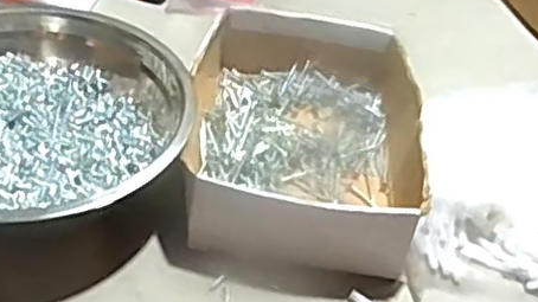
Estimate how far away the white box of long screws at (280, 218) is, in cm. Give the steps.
Opposite edges: (305, 15), (305, 269)
Physical size ~ 20.5 cm
Size in the image = 269 - 15 = 254 px
Focal length ~ 750 px
Depth = focal length * physical size / size in the image = 750 * 20.5 / 254 = 60.5 cm
